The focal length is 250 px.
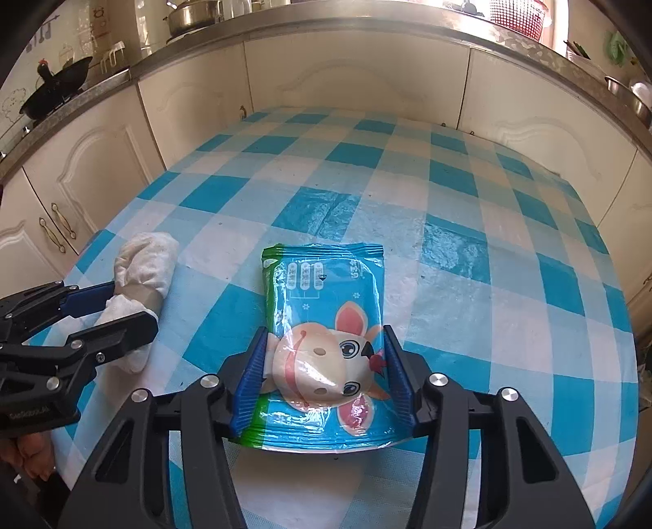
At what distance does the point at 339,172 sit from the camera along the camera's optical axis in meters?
0.235

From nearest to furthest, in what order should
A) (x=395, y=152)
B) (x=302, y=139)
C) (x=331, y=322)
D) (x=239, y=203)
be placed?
(x=331, y=322) < (x=239, y=203) < (x=395, y=152) < (x=302, y=139)

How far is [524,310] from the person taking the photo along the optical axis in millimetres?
134

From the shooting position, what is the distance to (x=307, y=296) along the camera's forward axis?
127 millimetres

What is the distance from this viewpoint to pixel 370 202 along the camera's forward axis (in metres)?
0.203

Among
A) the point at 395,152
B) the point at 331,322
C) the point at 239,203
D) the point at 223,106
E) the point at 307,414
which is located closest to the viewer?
the point at 307,414

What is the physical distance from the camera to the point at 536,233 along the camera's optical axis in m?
0.183

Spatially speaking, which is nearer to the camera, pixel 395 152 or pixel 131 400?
pixel 131 400

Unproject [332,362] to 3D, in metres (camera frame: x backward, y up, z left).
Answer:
(-0.104, -0.040, -0.002)

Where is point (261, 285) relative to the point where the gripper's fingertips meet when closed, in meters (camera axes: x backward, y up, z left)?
(-0.023, 0.027, 0.042)

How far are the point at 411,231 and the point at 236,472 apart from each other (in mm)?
190

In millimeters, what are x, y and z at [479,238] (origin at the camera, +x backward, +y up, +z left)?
(-176, 25, -123)

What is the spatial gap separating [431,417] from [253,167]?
0.269 metres

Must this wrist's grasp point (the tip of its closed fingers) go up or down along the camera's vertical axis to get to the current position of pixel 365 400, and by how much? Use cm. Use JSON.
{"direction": "down", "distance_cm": 1.7}

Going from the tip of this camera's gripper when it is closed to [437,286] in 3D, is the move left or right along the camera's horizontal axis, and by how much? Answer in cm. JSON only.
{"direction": "right", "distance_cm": 6.9}

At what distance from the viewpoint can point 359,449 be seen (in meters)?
0.078

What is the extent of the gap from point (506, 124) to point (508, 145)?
42 mm

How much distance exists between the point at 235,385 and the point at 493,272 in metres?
0.177

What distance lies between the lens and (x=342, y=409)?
91 millimetres

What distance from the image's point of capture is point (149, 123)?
53.3 cm

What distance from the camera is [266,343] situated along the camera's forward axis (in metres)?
0.108

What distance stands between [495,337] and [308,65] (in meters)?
0.475

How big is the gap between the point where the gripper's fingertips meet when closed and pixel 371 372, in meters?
0.034

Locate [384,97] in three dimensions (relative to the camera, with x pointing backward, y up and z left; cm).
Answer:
(-34.6, 29.3, -9.6)

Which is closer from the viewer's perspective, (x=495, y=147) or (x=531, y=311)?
(x=531, y=311)

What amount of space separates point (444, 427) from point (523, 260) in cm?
17.7
